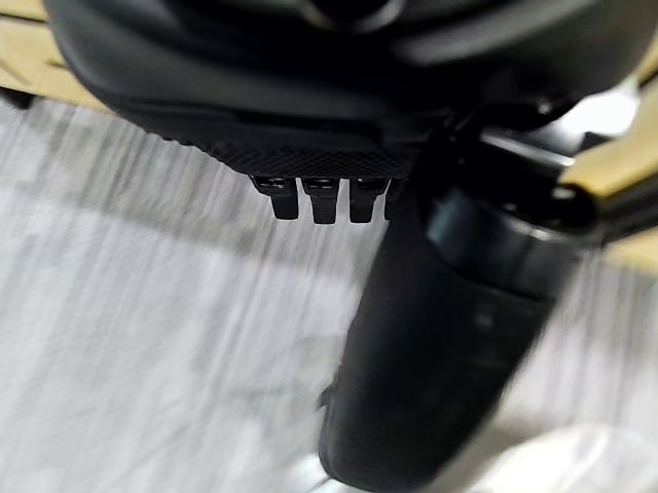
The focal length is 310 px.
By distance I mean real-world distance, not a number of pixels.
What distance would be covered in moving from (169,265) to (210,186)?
0.566 ft

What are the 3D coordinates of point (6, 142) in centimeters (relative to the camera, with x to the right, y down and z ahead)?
(-70.1, -24.4, 63.1)

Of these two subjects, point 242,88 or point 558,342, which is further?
point 558,342

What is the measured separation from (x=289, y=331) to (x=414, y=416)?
0.522m

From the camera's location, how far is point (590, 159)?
375 millimetres

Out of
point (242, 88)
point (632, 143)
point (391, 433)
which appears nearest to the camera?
point (242, 88)

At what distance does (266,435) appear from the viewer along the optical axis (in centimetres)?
54.4

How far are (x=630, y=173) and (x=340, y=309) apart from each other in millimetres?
456

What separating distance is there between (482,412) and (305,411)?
1.783 ft

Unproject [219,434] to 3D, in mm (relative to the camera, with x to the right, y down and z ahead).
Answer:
(-218, 307, 545)

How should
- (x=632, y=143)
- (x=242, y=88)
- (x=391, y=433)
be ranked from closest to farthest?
(x=242, y=88) → (x=391, y=433) → (x=632, y=143)

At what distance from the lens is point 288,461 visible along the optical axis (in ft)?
1.762

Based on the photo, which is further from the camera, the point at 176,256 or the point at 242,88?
the point at 176,256

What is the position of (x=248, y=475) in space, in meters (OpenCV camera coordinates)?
(-0.165, 0.369, 0.534)

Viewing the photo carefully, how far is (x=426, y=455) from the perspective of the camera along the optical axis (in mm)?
80

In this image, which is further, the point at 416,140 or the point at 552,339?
the point at 552,339

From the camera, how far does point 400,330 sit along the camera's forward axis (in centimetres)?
6.9

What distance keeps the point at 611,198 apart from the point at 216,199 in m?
0.654

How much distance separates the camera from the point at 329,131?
6.2 cm

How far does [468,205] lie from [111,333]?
70.0cm

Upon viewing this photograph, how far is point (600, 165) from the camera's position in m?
0.381

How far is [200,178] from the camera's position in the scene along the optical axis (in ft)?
2.041

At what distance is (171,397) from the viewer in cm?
55.5
